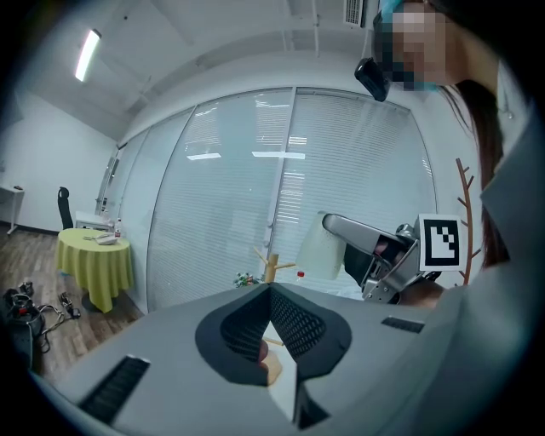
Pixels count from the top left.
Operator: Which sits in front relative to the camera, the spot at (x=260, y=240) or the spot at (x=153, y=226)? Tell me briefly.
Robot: The closer one is the spot at (x=260, y=240).
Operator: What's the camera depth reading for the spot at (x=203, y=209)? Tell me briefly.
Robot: Maybe 791 mm.
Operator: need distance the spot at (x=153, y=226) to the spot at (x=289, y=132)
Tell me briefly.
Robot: 1330 mm
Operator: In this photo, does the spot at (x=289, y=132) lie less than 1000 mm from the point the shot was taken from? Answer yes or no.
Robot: Yes.
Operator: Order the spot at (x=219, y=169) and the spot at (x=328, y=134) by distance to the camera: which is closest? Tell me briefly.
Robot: The spot at (x=328, y=134) is the nearer one.
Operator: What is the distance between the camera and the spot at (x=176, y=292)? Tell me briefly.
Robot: Roughly 763 mm from the viewpoint.
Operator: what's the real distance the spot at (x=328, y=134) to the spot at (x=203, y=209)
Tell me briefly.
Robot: Best guess: 943 mm.
